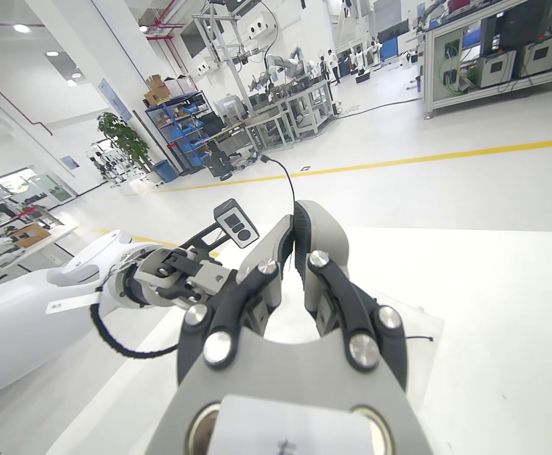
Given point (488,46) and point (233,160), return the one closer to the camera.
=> point (488,46)
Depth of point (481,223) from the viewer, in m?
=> approx. 1.15 metres
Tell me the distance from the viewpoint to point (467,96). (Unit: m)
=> approx. 2.20 metres
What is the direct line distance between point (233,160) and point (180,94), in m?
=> approx. 1.91 metres
